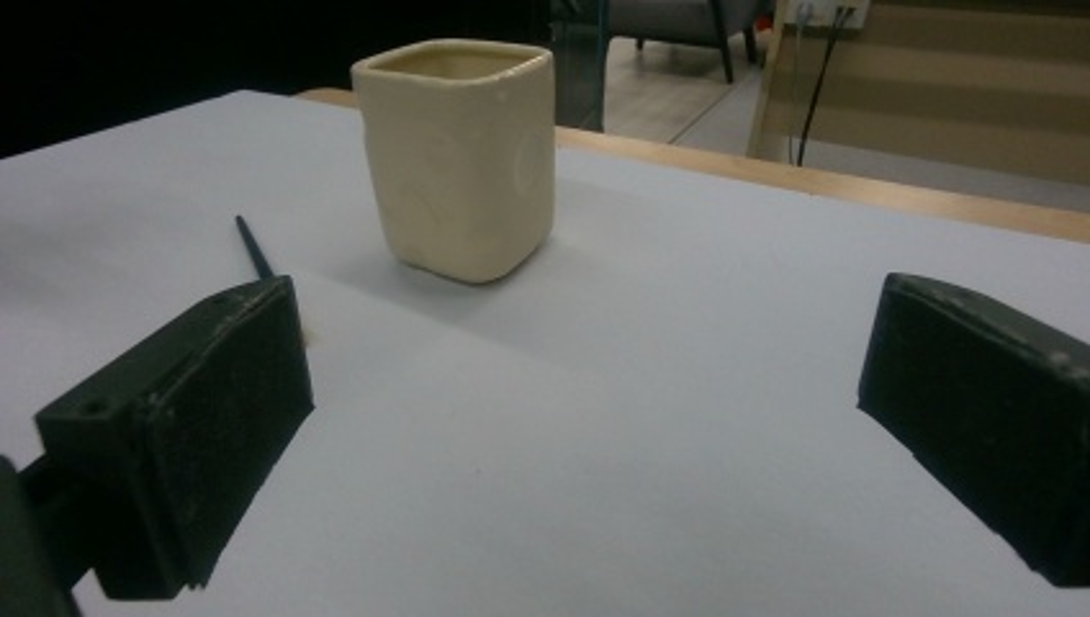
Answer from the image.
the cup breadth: 9.6 cm.
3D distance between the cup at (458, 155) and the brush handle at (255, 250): 15.8 cm.
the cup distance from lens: 25.7 cm.
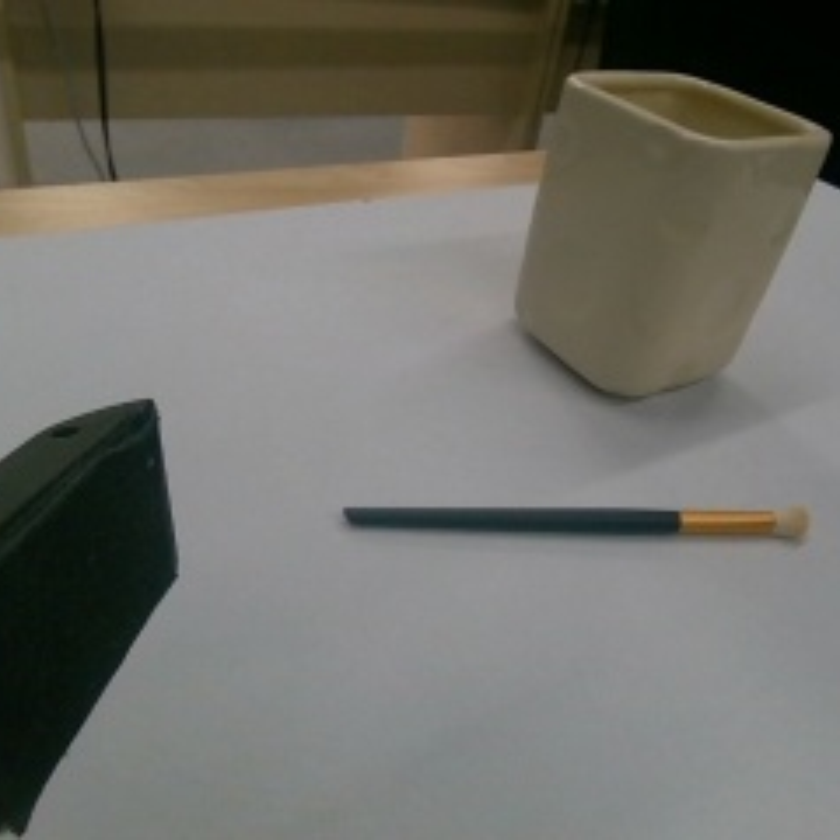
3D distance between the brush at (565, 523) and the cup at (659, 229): 10.7 cm.
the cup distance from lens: 26.4 cm.
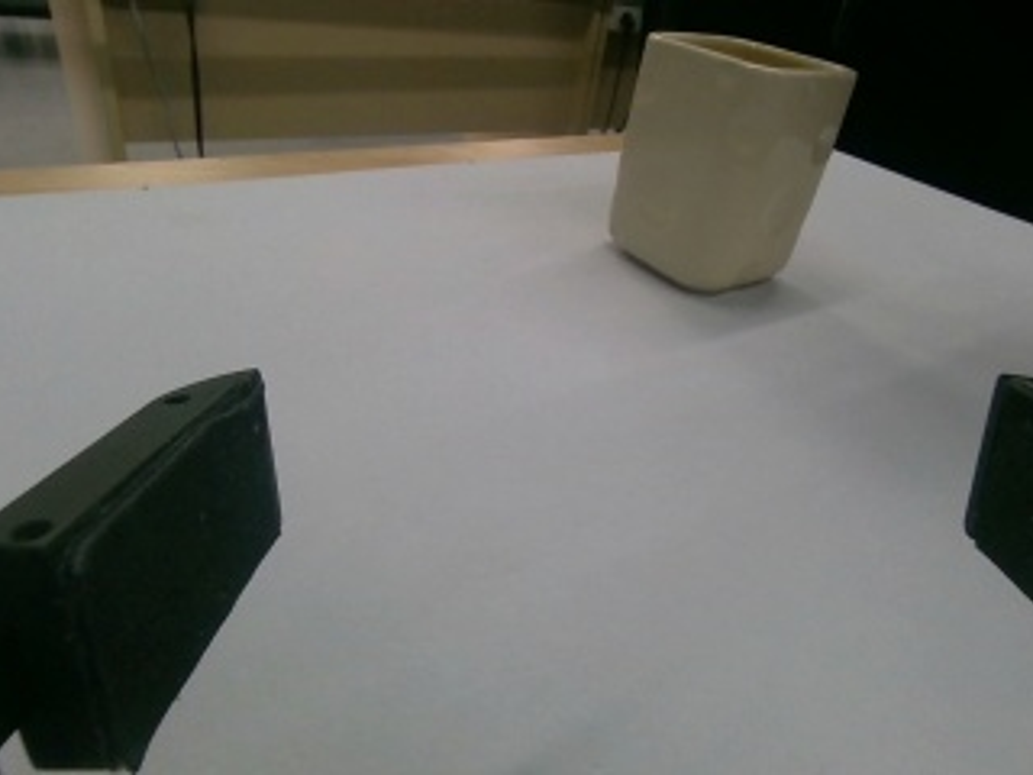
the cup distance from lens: 31.2 cm.
